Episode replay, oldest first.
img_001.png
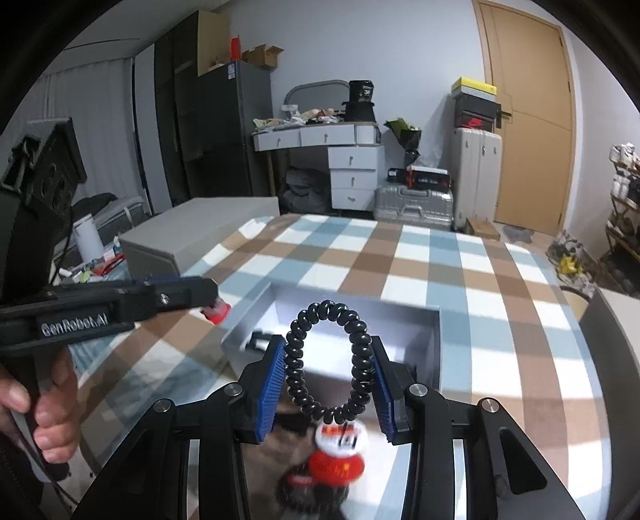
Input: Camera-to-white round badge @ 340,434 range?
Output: 17.2cm.
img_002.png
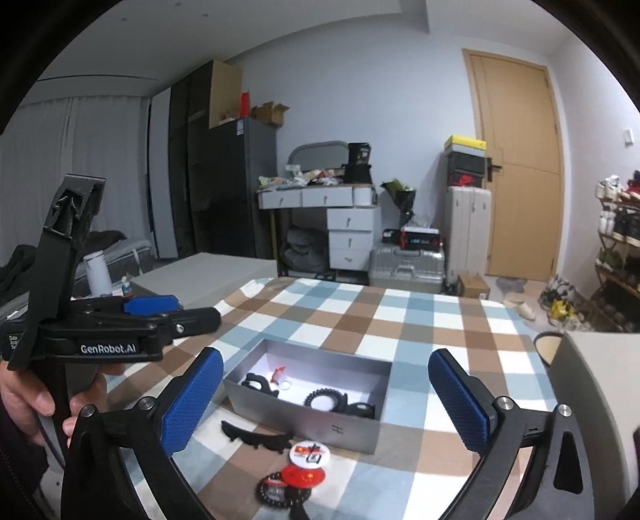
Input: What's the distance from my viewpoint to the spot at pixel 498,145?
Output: 146.4cm.
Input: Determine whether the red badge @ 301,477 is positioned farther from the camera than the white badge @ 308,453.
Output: Nope.
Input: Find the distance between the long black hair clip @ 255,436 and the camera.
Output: 22.8cm.
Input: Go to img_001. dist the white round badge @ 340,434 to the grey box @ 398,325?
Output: 12.5cm.
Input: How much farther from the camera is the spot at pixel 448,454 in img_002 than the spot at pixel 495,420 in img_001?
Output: 14.2cm.
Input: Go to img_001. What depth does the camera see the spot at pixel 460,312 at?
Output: 29.8cm.
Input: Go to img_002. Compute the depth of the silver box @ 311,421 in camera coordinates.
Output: 22.0cm.
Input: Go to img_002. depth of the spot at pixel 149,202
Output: 248.4cm.
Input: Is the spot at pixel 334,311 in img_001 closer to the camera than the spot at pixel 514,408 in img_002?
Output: Nope.
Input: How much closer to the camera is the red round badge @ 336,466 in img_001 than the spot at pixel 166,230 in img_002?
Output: 242.4cm.
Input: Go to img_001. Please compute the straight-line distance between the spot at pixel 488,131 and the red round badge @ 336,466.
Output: 179.2cm.
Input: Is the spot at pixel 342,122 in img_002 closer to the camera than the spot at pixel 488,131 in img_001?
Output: Nope.
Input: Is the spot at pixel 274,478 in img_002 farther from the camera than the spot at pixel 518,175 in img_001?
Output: Nope.
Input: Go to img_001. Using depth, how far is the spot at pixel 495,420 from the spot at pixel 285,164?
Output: 233.8cm.
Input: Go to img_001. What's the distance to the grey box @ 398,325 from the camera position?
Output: 24.7cm.
